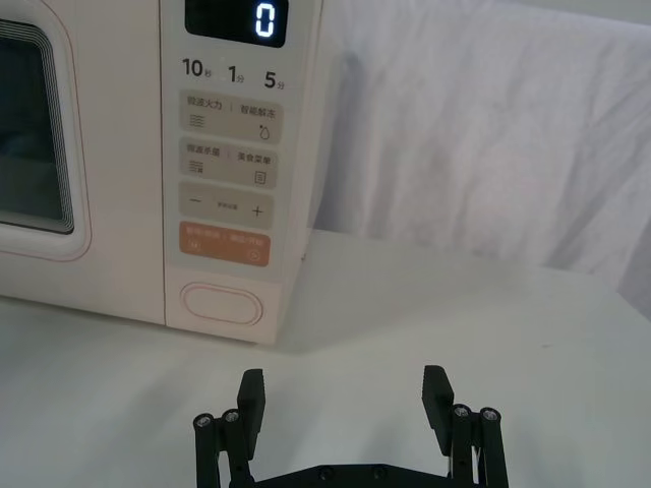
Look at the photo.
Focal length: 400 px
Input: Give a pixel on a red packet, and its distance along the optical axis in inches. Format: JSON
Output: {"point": null, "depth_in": null}
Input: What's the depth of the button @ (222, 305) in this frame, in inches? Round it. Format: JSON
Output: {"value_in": 11}
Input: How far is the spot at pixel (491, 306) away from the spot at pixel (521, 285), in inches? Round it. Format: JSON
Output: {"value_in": 3}
